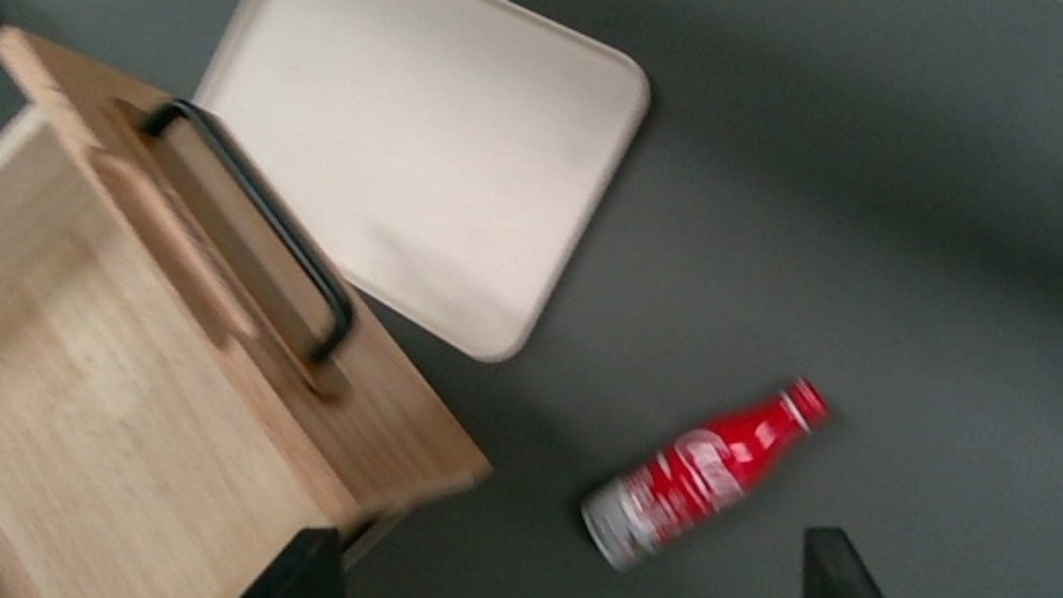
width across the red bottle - 5.7 cm
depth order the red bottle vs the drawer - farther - the red bottle
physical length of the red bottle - 19.0 cm
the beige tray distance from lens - 64.9 cm
